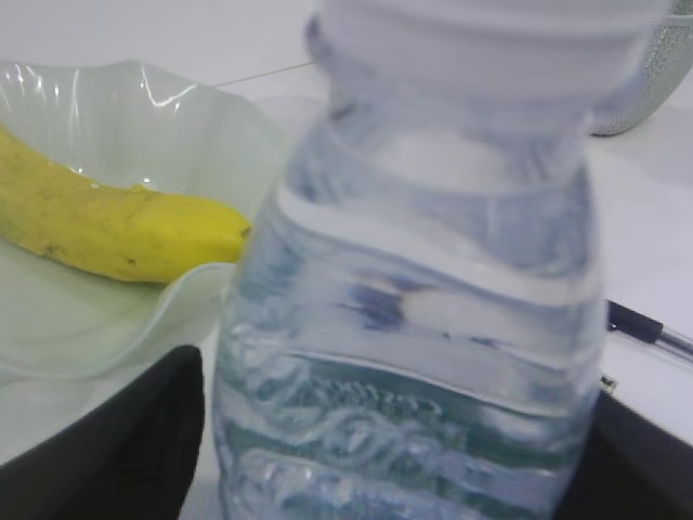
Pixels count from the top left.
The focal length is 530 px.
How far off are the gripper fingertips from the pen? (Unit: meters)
0.179 m
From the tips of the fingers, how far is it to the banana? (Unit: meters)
0.130 m
